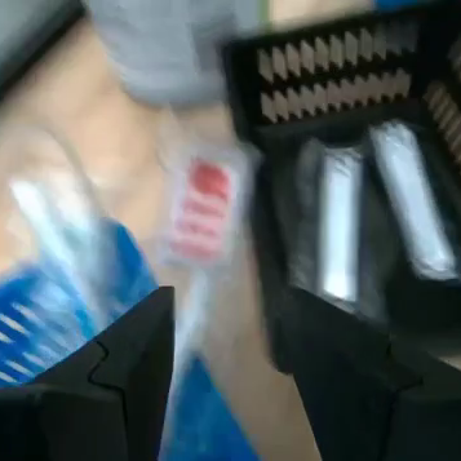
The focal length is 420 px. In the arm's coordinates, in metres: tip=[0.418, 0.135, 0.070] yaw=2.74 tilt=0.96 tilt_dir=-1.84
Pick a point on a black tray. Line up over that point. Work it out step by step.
Black tray: pixel (420, 69)
Going straight down, the gripper lands at: (250, 384)
Offset right in the picture: about 0.096 m
Offset up in the picture: about 0.139 m
Picture right, in the arm's axes = (cos(yaw), sin(yaw)) = (cos(2.74), sin(2.74)) = (-0.920, 0.391)
Picture up, in the arm's axes = (-sin(yaw), cos(yaw)) = (-0.391, -0.920)
Move = offset right * picture right + offset up * picture up = 0.096 * (-0.920, 0.391) + 0.139 * (-0.391, -0.920) = (-0.143, -0.090) m
Target = tip + move = (0.418, 0.135) + (-0.143, -0.090) = (0.275, 0.045) m
Distance to move = sqrt((-0.143)^2 + (-0.090)^2) = 0.169 m
Already lined up (within 0.02 m)? 0.169 >= 0.02, so no
